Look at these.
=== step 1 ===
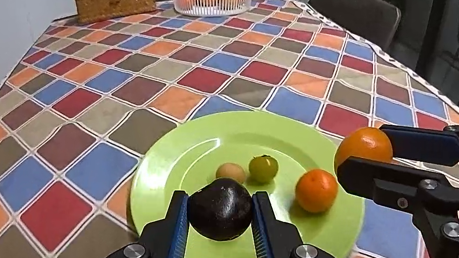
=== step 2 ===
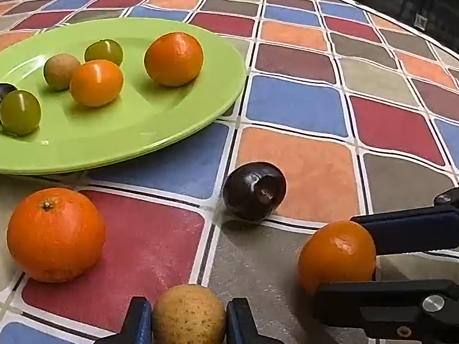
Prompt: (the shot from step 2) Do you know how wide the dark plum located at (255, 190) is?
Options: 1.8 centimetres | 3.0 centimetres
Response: 3.0 centimetres

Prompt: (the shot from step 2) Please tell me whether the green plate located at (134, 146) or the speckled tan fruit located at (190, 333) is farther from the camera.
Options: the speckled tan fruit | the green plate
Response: the green plate

